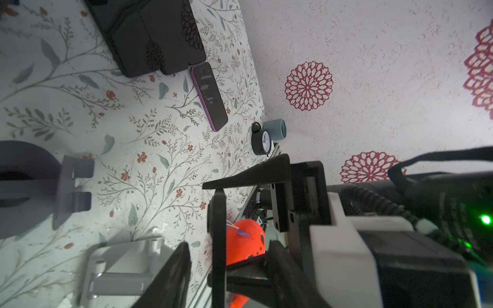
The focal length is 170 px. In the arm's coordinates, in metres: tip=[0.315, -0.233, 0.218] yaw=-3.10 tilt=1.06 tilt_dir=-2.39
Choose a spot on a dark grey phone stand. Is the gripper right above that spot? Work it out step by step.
Dark grey phone stand: pixel (40, 187)
Going straight down, the gripper lands at: (224, 250)
Error right in the image ≈ -0.052 m
Error up in the image ≈ 0.031 m
Image right, in the arm's axes = (cos(yaw), sin(yaw)) = (cos(-3.10), sin(-3.10)) = (-0.999, -0.042)
Image up, in the arm's axes = (-sin(yaw), cos(yaw)) = (0.042, -0.999)
Move = error right * image right + error up * image up = -0.052 * (-0.999, -0.042) + 0.031 * (0.042, -0.999) = (0.053, -0.029) m
Target = tip + move = (0.315, -0.233) + (0.053, -0.029) = (0.368, -0.262) m
Distance to move = sqrt(0.053^2 + (-0.029)^2) = 0.060 m
Lined up (within 0.02 m)? 0.060 >= 0.02, so no
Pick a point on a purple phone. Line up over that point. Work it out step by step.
Purple phone: pixel (209, 100)
Going straight down, the gripper lands at: (224, 250)
Error right in the image ≈ 0.204 m (as if seen from straight overhead; perspective puts the point's pixel left of the landing spot)
Error up in the image ≈ 0.211 m
Image right, in the arm's axes = (cos(yaw), sin(yaw)) = (cos(-3.10), sin(-3.10)) = (-0.999, -0.042)
Image up, in the arm's axes = (-sin(yaw), cos(yaw)) = (0.042, -0.999)
Move = error right * image right + error up * image up = 0.204 * (-0.999, -0.042) + 0.211 * (0.042, -0.999) = (-0.195, -0.219) m
Target = tip + move = (0.315, -0.233) + (-0.195, -0.219) = (0.120, -0.452) m
Distance to move = sqrt((-0.195)^2 + (-0.219)^2) = 0.293 m
Lined up before the move (within 0.02 m)? 0.293 >= 0.02, so no
